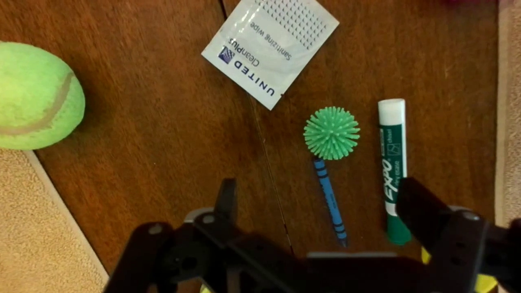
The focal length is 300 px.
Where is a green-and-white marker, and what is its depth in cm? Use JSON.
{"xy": [394, 162], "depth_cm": 22.9}
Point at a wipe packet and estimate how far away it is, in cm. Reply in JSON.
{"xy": [270, 49], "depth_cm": 21.5}
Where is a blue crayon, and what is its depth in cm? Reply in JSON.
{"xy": [330, 199], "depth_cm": 23.7}
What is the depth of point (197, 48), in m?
0.215
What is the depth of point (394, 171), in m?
0.231
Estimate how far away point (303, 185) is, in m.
0.247
